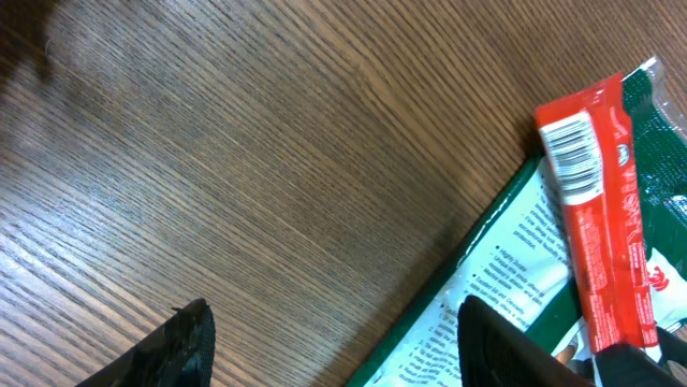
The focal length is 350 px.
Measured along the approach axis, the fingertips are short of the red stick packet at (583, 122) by 2 in.
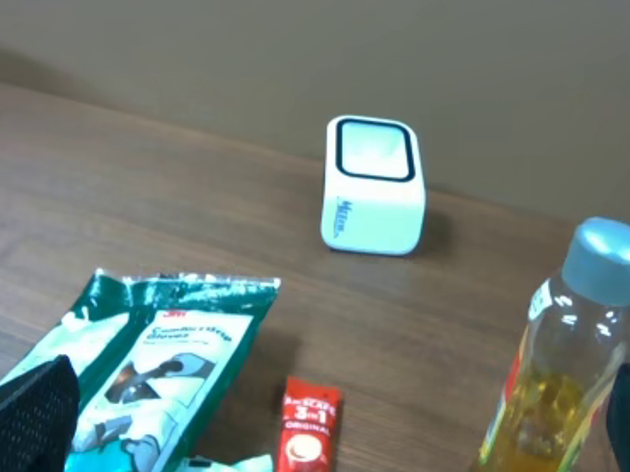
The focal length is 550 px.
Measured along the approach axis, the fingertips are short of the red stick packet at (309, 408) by 6 in.
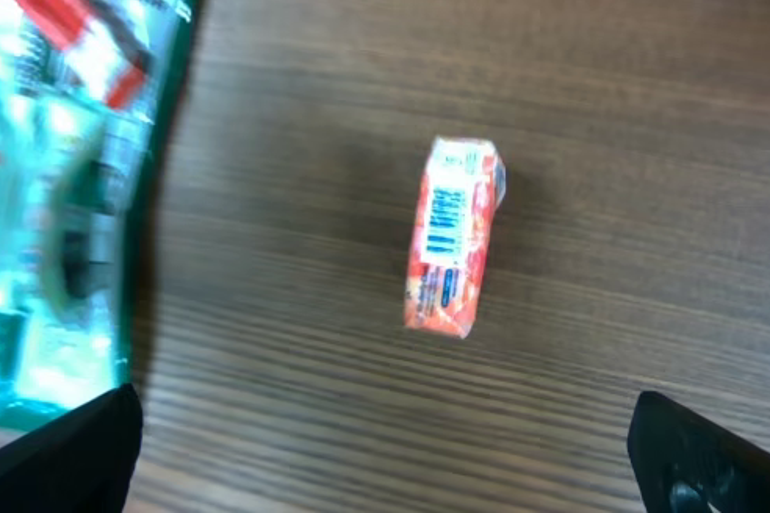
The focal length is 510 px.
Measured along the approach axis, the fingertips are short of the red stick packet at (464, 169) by 4 in.
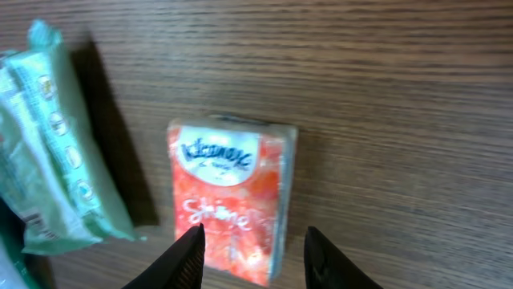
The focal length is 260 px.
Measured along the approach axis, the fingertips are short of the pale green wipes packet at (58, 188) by 2 in.
